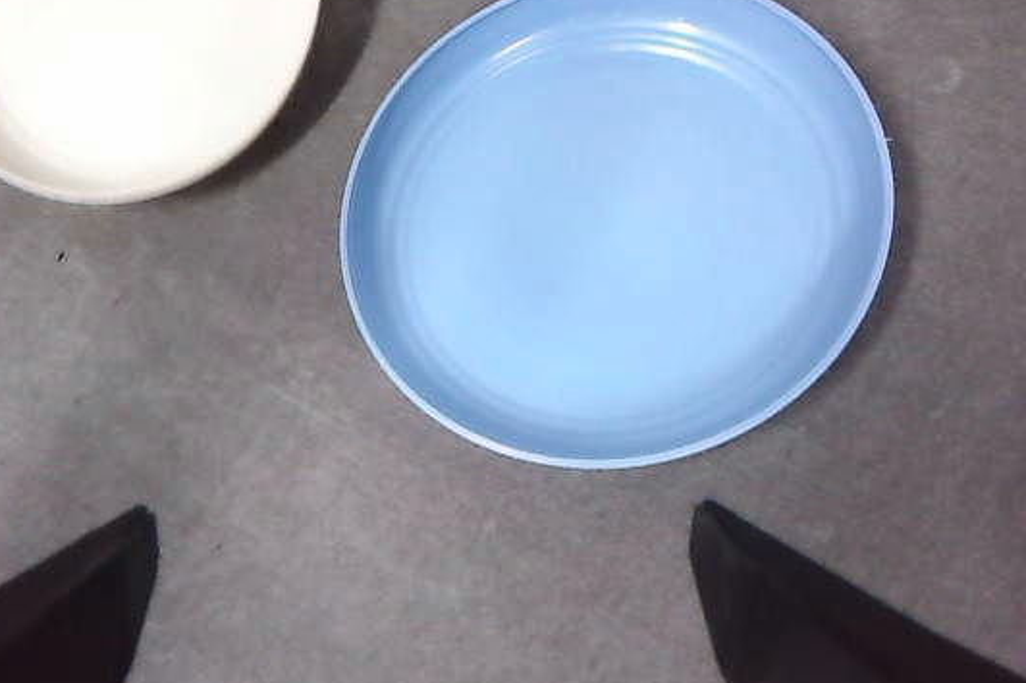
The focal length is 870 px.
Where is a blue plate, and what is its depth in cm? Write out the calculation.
Pixel: (616, 218)
Endpoints: (342, 218), (890, 218)
Apparent size = 890 - 342 = 548 px
Real size ≈ 19.7 cm
Depth = focal length * real size / apparent size = 870 * 19.7 / 548 = 31.3 cm
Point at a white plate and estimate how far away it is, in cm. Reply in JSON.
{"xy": [110, 37], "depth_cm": 42.4}
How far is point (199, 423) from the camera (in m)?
0.37
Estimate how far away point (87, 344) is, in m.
0.40
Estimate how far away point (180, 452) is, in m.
0.37
